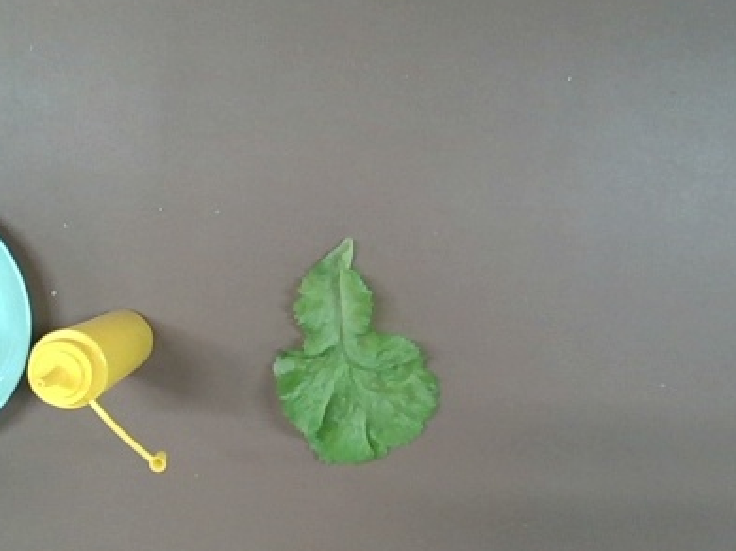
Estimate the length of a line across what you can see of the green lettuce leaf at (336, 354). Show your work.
Actual span ≈ 14.0 cm
Opposite edges: (298, 294), (393, 446)
Apparent span = √((393 − 298)² + (446 − 294)²) = 179 px
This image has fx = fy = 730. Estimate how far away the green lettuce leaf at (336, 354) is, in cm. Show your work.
Distance = focal length × actual span / apparent span = 730 × 14.0 / 179 = 57.1 cm
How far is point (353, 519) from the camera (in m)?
0.59
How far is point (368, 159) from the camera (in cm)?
54.5
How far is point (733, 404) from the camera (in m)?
0.57
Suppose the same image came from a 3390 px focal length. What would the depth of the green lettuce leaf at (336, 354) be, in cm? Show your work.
Distance = focal length × actual span / apparent span = 3390 × 14.0 / 179 = 265.1 cm
